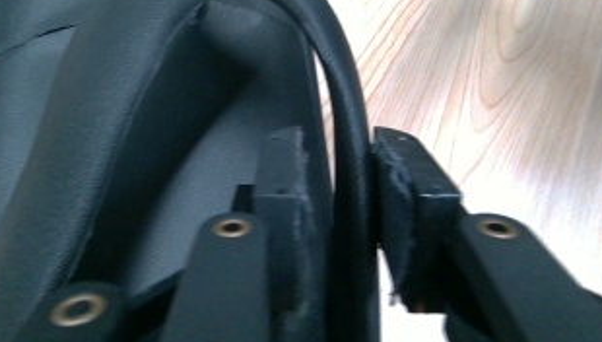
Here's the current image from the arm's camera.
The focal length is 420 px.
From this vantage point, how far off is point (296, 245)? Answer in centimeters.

7.6

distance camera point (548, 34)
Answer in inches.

8.4

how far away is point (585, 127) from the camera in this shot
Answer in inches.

7.9

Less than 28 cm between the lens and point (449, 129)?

Yes.

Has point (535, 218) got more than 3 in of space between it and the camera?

Yes.

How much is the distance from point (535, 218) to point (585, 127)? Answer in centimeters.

6.0

